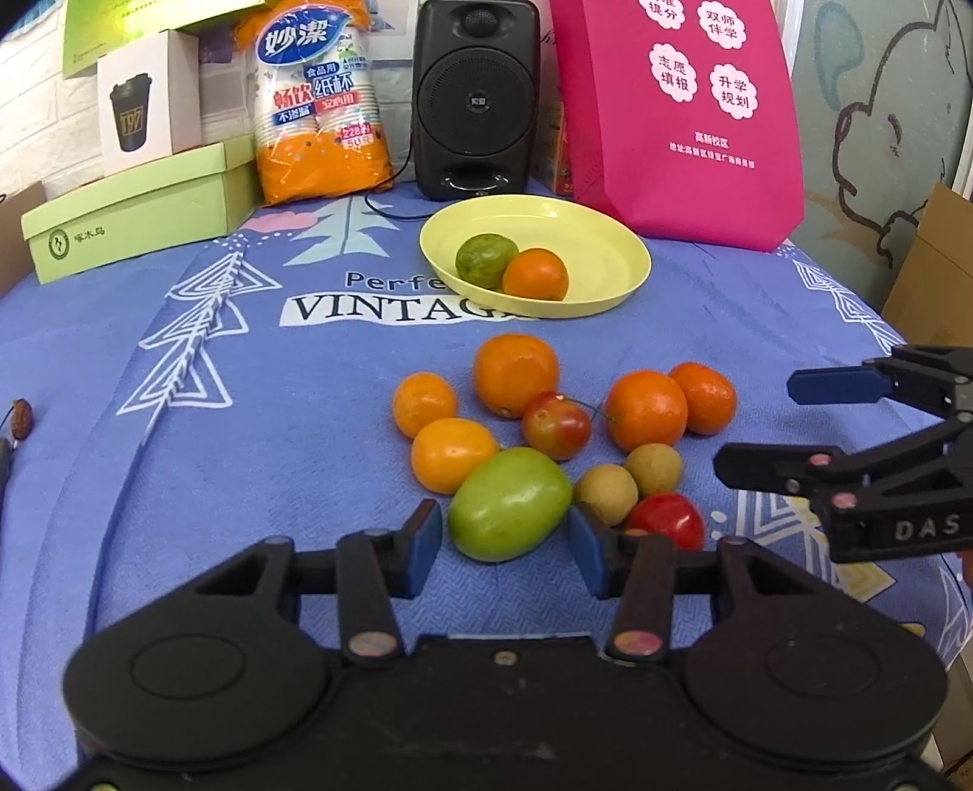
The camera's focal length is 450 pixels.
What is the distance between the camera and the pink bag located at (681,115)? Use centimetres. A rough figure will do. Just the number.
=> 38
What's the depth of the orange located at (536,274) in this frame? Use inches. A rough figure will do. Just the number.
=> 11
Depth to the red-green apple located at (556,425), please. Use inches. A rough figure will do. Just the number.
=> 8
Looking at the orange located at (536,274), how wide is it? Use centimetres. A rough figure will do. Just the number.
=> 4
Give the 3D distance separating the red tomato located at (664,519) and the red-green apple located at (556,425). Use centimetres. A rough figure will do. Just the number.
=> 6
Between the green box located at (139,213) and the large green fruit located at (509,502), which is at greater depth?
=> green box
